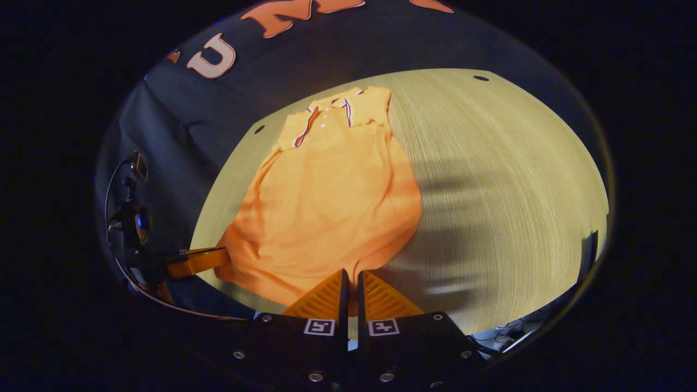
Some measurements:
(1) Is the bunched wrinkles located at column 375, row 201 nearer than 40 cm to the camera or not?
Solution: Yes.
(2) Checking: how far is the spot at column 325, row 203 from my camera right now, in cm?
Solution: Approximately 23.1 cm.
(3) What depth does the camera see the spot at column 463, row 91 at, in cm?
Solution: Approximately 26.6 cm.
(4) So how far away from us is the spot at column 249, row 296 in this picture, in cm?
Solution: Approximately 19.6 cm.
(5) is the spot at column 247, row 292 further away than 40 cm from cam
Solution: No.
